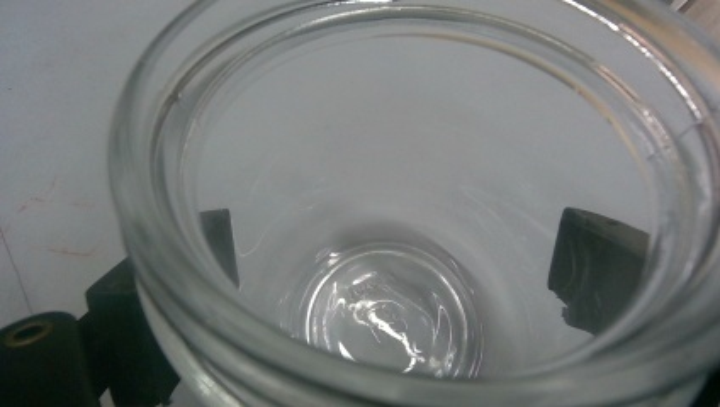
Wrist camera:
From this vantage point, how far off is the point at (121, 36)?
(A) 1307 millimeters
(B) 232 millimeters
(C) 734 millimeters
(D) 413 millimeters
(B)
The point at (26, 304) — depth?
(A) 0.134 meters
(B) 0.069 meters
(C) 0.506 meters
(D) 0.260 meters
(A)
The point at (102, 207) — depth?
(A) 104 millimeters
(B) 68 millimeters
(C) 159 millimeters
(C)
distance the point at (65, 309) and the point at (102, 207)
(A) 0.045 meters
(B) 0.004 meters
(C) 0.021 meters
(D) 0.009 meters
(A)
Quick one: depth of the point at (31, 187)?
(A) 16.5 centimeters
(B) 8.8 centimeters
(A)
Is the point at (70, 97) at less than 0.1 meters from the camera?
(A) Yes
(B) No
(B)
